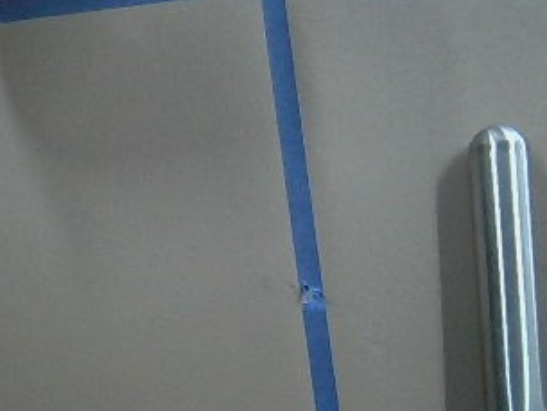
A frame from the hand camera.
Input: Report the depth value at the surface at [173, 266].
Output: 34.8 cm
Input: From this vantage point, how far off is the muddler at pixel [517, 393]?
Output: 33.8 cm
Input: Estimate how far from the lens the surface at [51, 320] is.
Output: 34.2 cm
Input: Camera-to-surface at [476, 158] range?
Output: 35.1 cm
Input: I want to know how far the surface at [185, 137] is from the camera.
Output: 35.2 cm
